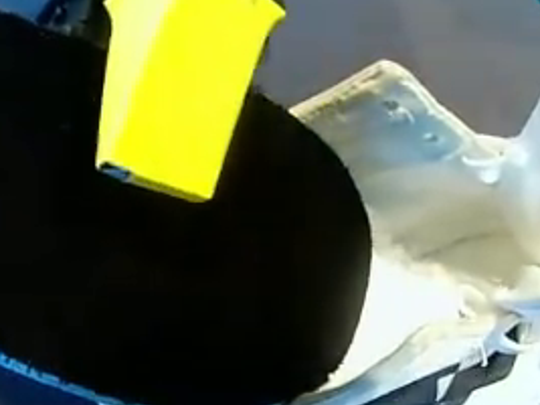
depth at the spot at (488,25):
32.3 cm
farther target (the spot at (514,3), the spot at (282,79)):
The spot at (514,3)
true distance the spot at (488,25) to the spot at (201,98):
35.9 cm
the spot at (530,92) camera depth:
28.3 cm
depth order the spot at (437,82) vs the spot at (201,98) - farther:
The spot at (437,82)
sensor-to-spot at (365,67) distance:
28.0 cm
